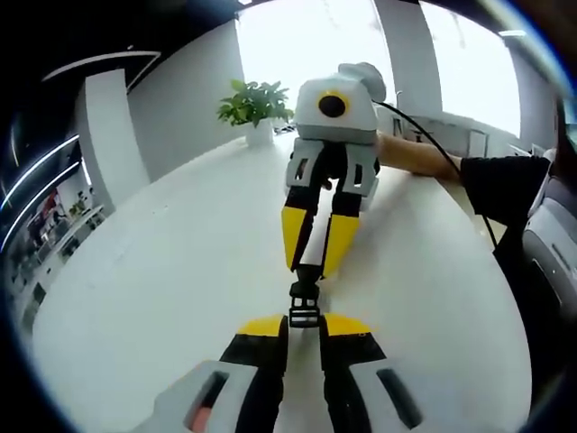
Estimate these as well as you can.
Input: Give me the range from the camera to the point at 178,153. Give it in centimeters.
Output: 240.3 cm.
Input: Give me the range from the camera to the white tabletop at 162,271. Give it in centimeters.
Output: 20.3 cm.
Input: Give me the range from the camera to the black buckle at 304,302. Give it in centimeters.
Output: 12.7 cm.
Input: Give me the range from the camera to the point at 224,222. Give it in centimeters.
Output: 27.8 cm.
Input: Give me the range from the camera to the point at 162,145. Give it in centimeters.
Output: 229.6 cm.
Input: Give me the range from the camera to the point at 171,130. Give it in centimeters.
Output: 217.8 cm.
